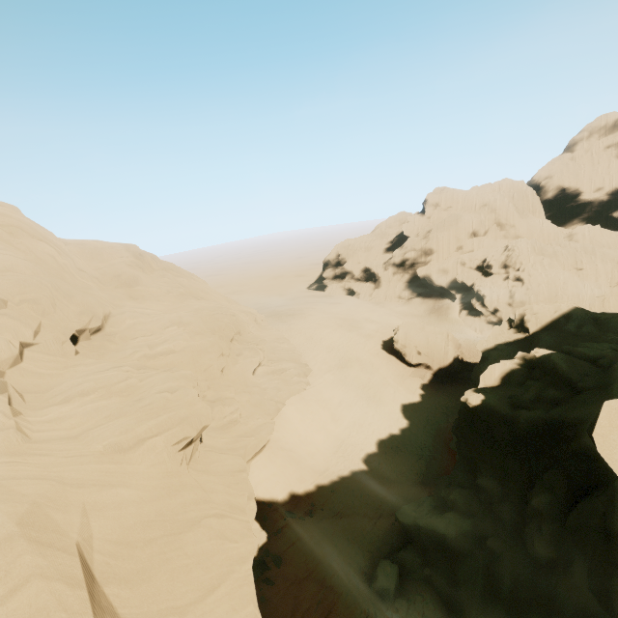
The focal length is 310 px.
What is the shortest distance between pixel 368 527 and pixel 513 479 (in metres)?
9.55

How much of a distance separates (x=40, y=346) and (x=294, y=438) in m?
20.2

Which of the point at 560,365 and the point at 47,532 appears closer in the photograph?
the point at 47,532

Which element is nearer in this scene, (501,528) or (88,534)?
(88,534)

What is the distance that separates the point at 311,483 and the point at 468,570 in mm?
12069

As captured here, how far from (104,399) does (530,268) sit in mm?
64085

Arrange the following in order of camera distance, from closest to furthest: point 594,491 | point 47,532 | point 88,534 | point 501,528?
point 47,532
point 88,534
point 594,491
point 501,528

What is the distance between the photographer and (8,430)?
10.6 m

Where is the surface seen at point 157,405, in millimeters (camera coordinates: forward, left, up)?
(15289, 7477, -4754)

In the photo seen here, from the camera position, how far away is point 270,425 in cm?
2542

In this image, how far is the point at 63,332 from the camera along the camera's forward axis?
17.5 m

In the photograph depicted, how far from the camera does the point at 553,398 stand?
57.1 feet

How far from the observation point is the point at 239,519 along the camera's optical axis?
14.7 meters

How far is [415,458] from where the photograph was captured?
94.4 ft

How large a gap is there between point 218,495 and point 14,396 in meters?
9.88

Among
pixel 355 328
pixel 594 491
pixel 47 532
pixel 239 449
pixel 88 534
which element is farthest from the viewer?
pixel 355 328

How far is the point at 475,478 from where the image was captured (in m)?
18.3

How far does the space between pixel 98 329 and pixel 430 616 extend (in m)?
24.9

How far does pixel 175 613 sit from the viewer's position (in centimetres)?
909

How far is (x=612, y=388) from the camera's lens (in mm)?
14727

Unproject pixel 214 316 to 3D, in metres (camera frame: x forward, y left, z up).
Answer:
(29.84, 9.09, -0.70)

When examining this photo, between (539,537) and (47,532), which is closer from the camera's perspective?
(47,532)

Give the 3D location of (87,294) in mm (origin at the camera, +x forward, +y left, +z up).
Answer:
(21984, 15767, 1065)
